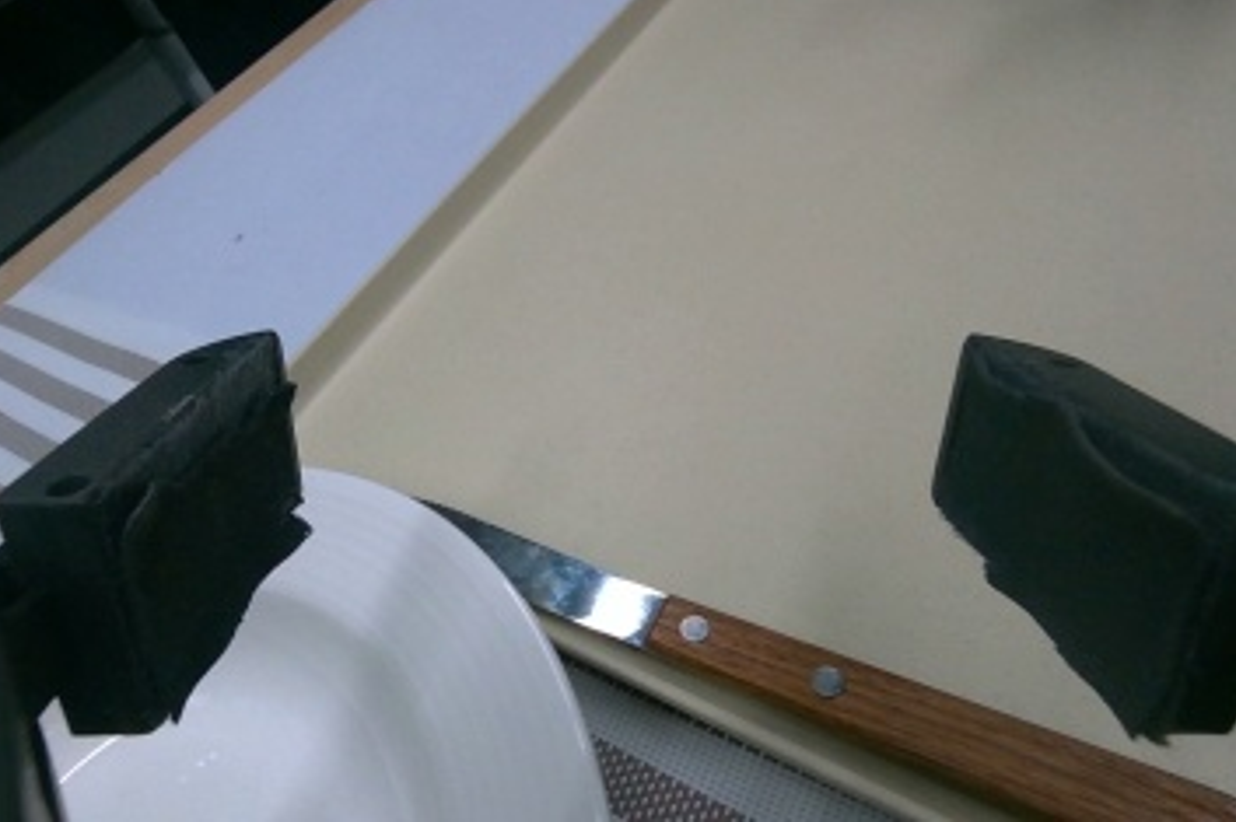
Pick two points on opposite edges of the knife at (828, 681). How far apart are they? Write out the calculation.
Actual size ≈ 1.3 cm
Endpoints: (814, 720), (838, 655)
Apparent size = √((838 - 814)² + (720 - 655)²) = 69 px
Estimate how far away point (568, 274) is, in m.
0.259
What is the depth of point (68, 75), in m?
1.548
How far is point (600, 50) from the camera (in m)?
0.342
